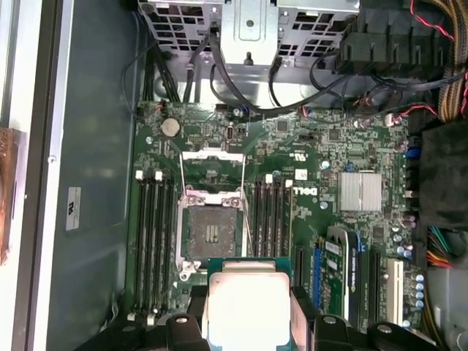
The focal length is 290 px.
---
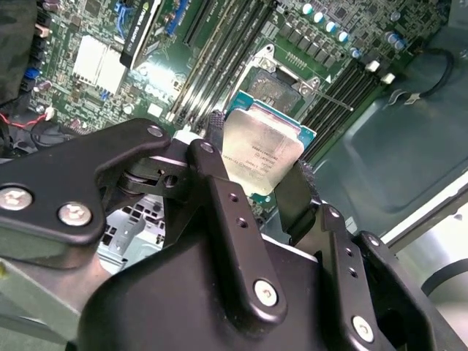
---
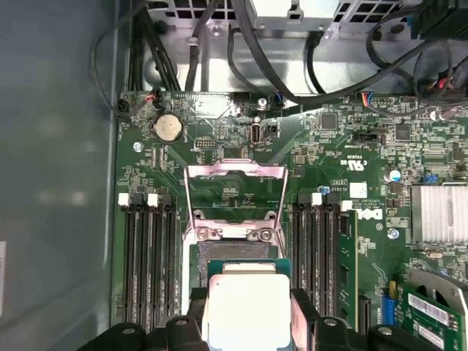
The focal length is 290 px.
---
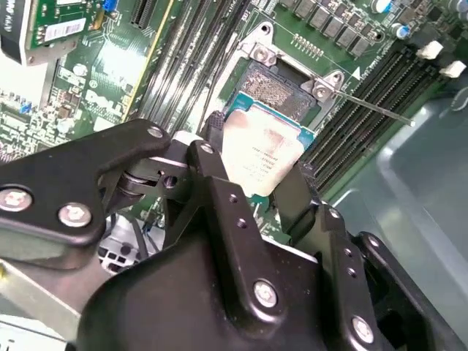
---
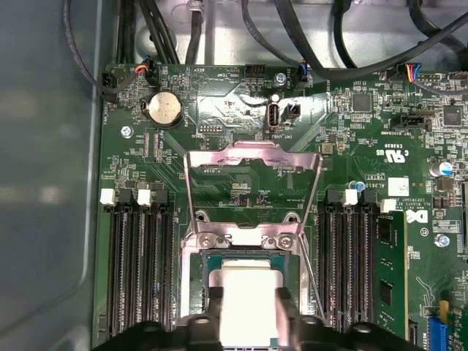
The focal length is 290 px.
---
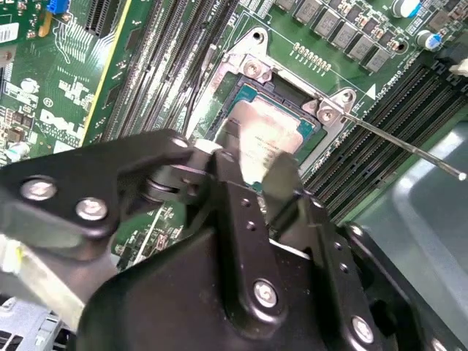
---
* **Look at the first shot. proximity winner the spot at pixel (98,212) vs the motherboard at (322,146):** The spot at pixel (98,212)
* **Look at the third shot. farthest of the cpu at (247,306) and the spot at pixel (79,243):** The spot at pixel (79,243)
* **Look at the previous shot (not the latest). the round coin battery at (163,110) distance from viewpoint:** 6.9 inches
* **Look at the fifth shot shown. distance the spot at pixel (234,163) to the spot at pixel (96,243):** 3.7 inches
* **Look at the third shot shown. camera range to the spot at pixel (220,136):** 8.5 inches
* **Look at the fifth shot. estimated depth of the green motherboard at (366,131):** 7.1 inches
